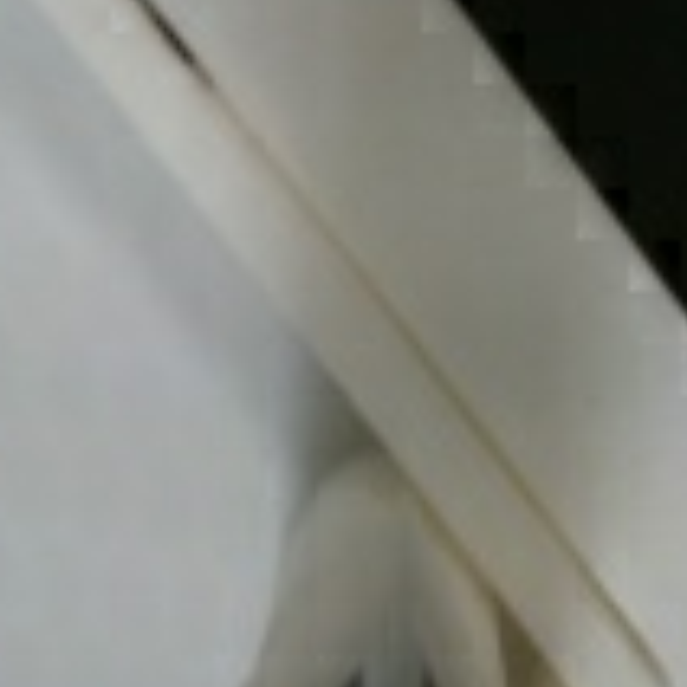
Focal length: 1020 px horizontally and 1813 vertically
Work out how far the point at 288,599 is from the camera's viewpoint. Tell me briefly.
The depth is 13.1 cm.

Tell me the distance between the camera and the point at 294,366. Tell me briefly.
About 14.4 cm.

Measure the straight-line distance from the point at 437,515 to the point at 165,171. Tell me briefly.
I'd say 4.8 cm.

Tell me the distance between the camera and the point at 165,171. Tell me briefly.
Roughly 14.3 cm from the viewpoint.

How much is the distance from the point at 288,599 to the point at 294,366? Tell me briefly.
I get 2.1 cm.

